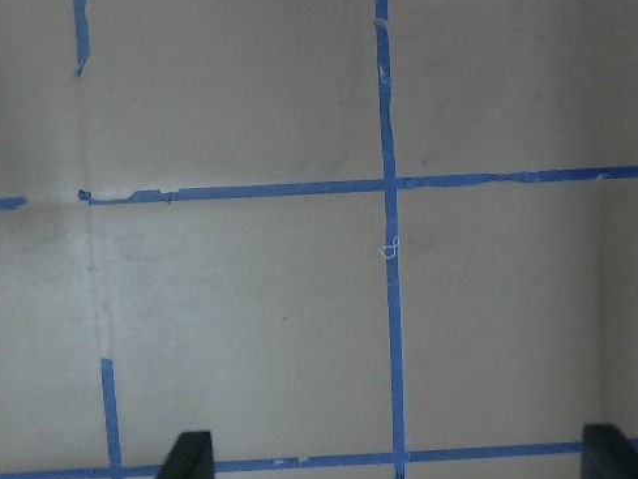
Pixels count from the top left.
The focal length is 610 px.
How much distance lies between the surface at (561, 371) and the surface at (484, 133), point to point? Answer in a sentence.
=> As the crow flies, the surface at (561, 371) to the surface at (484, 133) is 0.215m.
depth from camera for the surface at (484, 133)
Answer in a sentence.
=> The surface at (484, 133) appears at a camera distance of 0.495m.
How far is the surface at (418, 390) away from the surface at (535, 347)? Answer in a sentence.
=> Measured in 3D, the distance from the surface at (418, 390) to the surface at (535, 347) is 0.107m.
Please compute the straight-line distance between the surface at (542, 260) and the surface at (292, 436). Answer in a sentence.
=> The actual distance between the surface at (542, 260) and the surface at (292, 436) is close to 0.262m.
